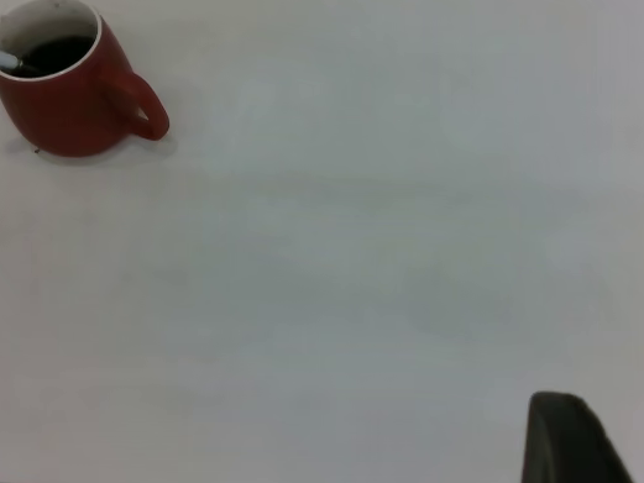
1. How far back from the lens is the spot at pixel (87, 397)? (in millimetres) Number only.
483
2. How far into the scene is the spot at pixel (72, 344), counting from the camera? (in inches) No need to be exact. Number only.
20
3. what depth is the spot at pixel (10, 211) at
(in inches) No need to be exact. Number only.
22
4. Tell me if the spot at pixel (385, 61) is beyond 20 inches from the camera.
Yes
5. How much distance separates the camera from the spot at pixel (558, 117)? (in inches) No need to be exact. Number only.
23
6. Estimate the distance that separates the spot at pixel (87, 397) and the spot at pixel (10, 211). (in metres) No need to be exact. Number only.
0.16
